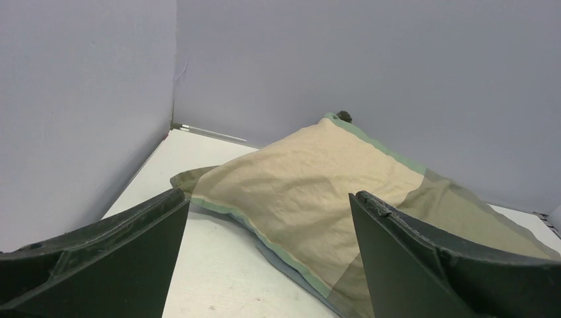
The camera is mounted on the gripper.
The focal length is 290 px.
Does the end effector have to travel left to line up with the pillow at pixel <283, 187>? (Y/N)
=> N
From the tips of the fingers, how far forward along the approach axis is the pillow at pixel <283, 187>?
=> 18.5 cm
